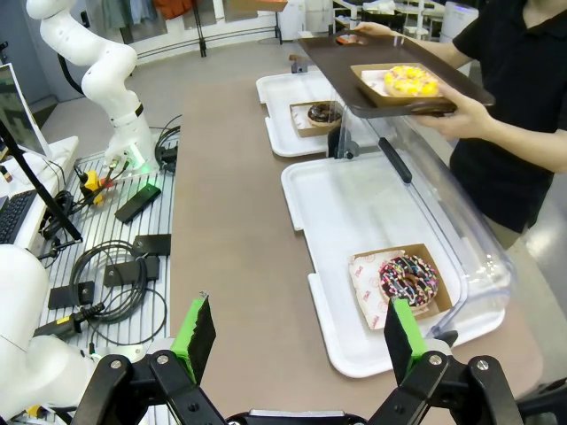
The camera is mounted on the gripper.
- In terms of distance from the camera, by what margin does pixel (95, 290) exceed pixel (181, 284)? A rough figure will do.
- 161mm
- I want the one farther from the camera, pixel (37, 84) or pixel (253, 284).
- pixel (37, 84)
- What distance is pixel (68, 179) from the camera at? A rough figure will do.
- 1024mm
